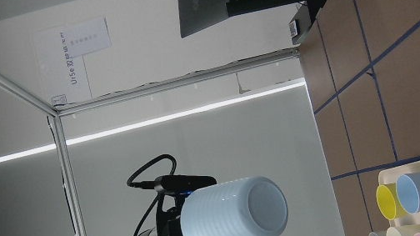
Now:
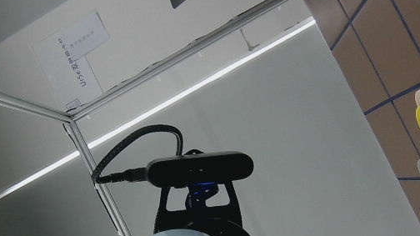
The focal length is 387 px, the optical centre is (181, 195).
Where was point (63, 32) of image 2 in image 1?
[67, 28]
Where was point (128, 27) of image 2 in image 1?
[132, 41]
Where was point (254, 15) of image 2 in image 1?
[253, 64]
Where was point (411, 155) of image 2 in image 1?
[364, 226]
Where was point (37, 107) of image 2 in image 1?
[27, 94]
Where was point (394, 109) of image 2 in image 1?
[358, 182]
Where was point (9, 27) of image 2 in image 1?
[14, 9]
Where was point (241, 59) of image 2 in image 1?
[230, 99]
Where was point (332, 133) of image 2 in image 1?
[297, 188]
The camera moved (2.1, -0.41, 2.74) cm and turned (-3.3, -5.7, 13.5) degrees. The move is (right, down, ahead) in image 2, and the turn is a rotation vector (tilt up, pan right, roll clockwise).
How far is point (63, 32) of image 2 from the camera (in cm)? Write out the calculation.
Same point in image 1: (67, 28)
Lens distortion: small
Without the rotation = (67, 28) rotated by (3.3, 5.7, -13.5) degrees = (67, 33)
Parallax in x = 67 − 63 = 4 px, too small to triangulate
Depth by eye ≈ 270.0 cm
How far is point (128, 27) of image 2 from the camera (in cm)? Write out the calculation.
Same point in image 1: (132, 41)
Lens distortion: small
Without the rotation = (132, 41) rotated by (3.3, 5.7, -13.5) degrees = (132, 28)
Parallax in x = 132 − 128 = 4 px, too small to triangulate
Depth by eye ≈ 262.5 cm
